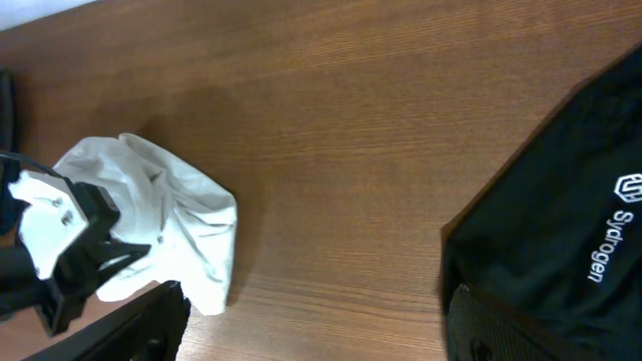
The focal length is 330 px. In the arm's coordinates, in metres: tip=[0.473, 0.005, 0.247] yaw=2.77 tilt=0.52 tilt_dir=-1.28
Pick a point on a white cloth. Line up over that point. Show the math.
White cloth: pixel (177, 209)
Where the gripper would land: (401, 208)
Error right in the image ≈ -0.245 m
Error up in the image ≈ -0.007 m
Image right, in the arm's axes = (cos(yaw), sin(yaw)) = (cos(2.77), sin(2.77)) = (-0.932, 0.363)
Image up, in the arm's axes = (-sin(yaw), cos(yaw)) = (-0.363, -0.932)
Move = error right · image right + error up · image up = -0.245 · (-0.932, 0.363) + (-0.007) · (-0.363, -0.932) = (0.231, -0.082) m
Target = tip + move = (0.473, 0.005) + (0.231, -0.082) = (0.704, -0.077) m
Distance to move = √(0.231² + (-0.082)²) = 0.245 m
Lined up before moving (within 0.02 m)? 0.245 ≥ 0.02, so no
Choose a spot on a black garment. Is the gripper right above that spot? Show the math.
Black garment: pixel (536, 250)
Where the gripper would land: (401, 208)
Error right in the image ≈ 0.119 m
Error up in the image ≈ -0.031 m
Image right, in the arm's axes = (cos(yaw), sin(yaw)) = (cos(2.77), sin(2.77)) = (-0.932, 0.363)
Image up, in the arm's axes = (-sin(yaw), cos(yaw)) = (-0.363, -0.932)
Move = error right · image right + error up · image up = 0.119 · (-0.932, 0.363) + (-0.031) · (-0.363, -0.932) = (-0.100, 0.072) m
Target = tip + move = (0.473, 0.005) + (-0.100, 0.072) = (0.373, 0.077) m
Distance to move = √((-0.100)² + 0.072²) = 0.123 m
Lined up (within 0.02 m)? 0.123 ≥ 0.02, so no
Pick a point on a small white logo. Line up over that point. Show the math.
Small white logo: pixel (629, 182)
Where the gripper would land: (401, 208)
Error right in the image ≈ 0.181 m
Error up in the image ≈ 0.031 m
Image right, in the arm's axes = (cos(yaw), sin(yaw)) = (cos(2.77), sin(2.77)) = (-0.932, 0.363)
Image up, in the arm's axes = (-sin(yaw), cos(yaw)) = (-0.363, -0.932)
Move = error right · image right + error up · image up = 0.181 · (-0.932, 0.363) + 0.031 · (-0.363, -0.932) = (-0.180, 0.037) m
Target = tip + move = (0.473, 0.005) + (-0.180, 0.037) = (0.293, 0.042) m
Distance to move = √((-0.180)² + 0.037²) = 0.184 m
Lined up before moving (within 0.02 m)? 0.184 ≥ 0.02, so no
